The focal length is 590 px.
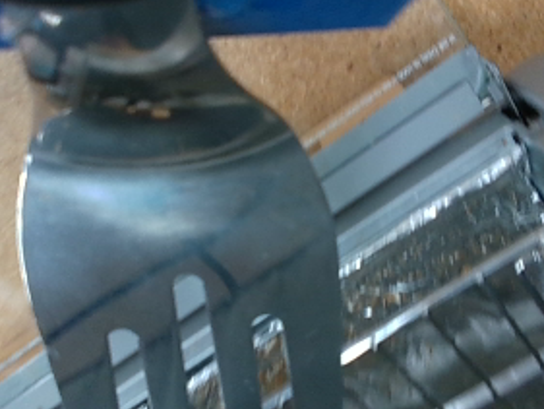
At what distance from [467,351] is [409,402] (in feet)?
0.130

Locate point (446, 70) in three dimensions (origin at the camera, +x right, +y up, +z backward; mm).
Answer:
(60, 46, -205)

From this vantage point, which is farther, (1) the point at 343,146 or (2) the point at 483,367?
(2) the point at 483,367

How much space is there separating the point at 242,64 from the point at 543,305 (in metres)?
0.163

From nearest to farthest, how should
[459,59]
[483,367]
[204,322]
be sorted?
1. [459,59]
2. [204,322]
3. [483,367]

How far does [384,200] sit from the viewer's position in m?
0.212

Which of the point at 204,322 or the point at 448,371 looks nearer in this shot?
the point at 204,322

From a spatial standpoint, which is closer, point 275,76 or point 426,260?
point 426,260

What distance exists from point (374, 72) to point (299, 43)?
3.8cm

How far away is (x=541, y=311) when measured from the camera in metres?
0.247

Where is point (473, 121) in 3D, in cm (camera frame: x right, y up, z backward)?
(7.0, 2.9, -20.7)

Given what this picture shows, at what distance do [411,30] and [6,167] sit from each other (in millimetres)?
194

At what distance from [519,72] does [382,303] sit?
106mm

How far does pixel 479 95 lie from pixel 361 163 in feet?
0.152

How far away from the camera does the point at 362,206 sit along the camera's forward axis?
8.54 inches

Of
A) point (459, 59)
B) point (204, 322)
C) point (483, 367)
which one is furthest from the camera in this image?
point (483, 367)

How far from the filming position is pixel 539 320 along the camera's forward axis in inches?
9.81

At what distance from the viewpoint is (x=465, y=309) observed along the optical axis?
0.824ft

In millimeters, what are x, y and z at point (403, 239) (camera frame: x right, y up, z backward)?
(49, -13, -220)

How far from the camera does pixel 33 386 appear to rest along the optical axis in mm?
260

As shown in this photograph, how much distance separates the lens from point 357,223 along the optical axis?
0.214 m

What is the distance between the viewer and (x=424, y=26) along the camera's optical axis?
0.861ft

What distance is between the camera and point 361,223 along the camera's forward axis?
0.213 meters
